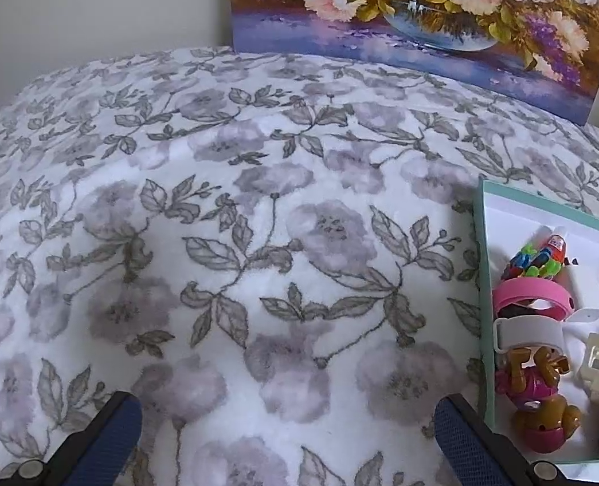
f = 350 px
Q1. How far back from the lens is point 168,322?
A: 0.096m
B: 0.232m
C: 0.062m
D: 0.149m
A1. B

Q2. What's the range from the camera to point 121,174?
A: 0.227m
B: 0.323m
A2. B

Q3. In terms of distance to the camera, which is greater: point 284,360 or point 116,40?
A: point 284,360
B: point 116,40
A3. B

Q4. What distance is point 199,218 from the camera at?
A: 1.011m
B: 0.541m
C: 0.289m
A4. C

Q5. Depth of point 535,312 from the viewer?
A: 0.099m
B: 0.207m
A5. B

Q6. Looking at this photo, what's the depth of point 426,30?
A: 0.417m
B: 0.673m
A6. A

